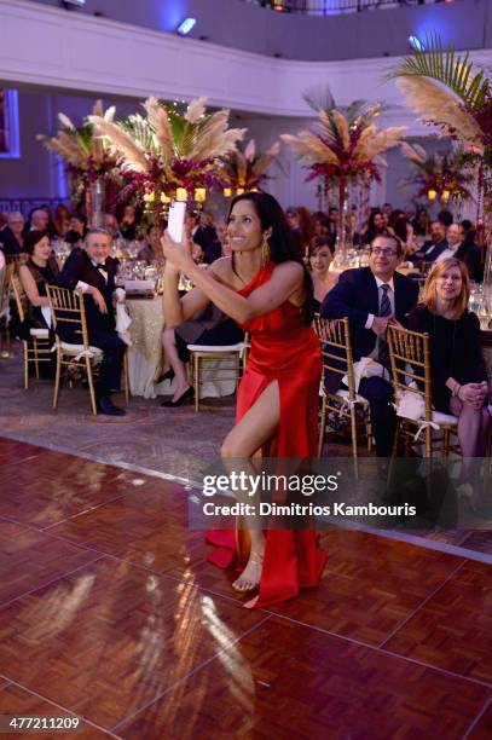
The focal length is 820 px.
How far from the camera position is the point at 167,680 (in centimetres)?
260

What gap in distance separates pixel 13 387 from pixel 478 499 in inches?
153

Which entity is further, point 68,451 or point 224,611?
point 68,451

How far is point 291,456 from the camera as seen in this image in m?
3.12

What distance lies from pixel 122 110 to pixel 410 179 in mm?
5603

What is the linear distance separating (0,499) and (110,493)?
55 cm

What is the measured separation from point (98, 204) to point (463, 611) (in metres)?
5.86

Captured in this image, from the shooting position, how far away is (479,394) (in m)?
3.77

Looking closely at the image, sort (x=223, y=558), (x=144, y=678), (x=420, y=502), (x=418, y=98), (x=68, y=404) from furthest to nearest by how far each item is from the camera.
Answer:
1. (x=68, y=404)
2. (x=418, y=98)
3. (x=420, y=502)
4. (x=223, y=558)
5. (x=144, y=678)

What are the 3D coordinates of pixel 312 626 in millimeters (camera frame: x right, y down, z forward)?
(237, 916, 2922)

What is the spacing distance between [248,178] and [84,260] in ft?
14.4

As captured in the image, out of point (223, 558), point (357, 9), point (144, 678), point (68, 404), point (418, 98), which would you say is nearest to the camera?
point (144, 678)

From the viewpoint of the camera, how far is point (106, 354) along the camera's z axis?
573 centimetres

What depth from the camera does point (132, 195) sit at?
734cm

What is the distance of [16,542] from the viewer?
3625 millimetres

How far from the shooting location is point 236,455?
3.01m

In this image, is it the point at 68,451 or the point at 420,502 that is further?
the point at 68,451

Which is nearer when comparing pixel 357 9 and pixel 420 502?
pixel 420 502

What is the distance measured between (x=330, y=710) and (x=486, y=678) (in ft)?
1.79

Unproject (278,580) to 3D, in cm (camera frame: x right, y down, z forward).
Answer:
(12, 80, 311)

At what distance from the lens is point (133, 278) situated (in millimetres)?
6676

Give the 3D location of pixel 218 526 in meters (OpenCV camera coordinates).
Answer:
(-0.13, 0.72, 3.78)

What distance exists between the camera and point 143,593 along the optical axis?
316 cm
